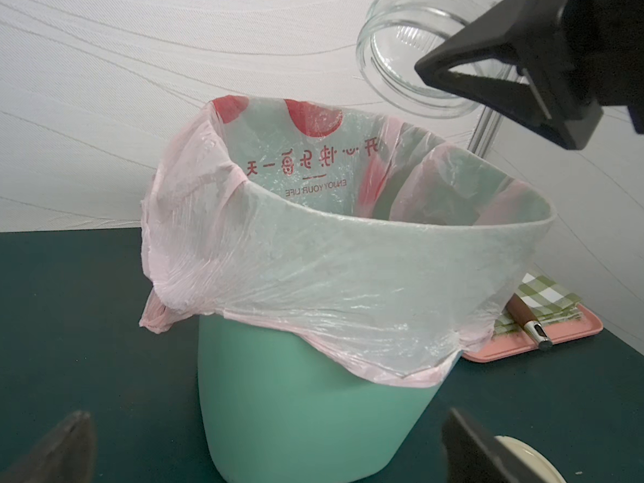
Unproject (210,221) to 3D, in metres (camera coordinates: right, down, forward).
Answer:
(-0.061, -0.010, 0.190)

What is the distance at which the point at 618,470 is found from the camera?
43.8cm

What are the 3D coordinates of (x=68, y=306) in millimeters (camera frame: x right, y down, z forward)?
(-303, 73, 398)

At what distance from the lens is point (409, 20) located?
167mm

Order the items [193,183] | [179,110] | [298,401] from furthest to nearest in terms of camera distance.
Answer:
[179,110], [298,401], [193,183]

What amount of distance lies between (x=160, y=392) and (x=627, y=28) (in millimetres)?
391

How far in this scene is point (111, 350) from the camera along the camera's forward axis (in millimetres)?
370

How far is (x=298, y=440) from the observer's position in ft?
0.844

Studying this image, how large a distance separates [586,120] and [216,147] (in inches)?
6.29

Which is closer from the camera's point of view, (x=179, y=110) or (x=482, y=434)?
(x=482, y=434)

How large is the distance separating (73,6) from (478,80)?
47.1 cm

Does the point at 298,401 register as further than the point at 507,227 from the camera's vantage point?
Yes

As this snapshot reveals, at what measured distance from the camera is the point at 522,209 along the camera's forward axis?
0.256 metres

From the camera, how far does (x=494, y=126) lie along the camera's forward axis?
2.841ft

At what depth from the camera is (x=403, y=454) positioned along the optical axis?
377 mm

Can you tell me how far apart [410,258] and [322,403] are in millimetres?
110

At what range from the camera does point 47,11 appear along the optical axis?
380mm

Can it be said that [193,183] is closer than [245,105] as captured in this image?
Yes

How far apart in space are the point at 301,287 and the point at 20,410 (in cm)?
30.7

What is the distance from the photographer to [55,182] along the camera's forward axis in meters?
0.480

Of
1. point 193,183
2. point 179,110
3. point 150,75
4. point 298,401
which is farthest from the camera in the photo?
point 179,110

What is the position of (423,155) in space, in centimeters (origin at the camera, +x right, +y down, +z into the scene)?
(8.7, -7.2, 34.2)

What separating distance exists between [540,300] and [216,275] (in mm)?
630
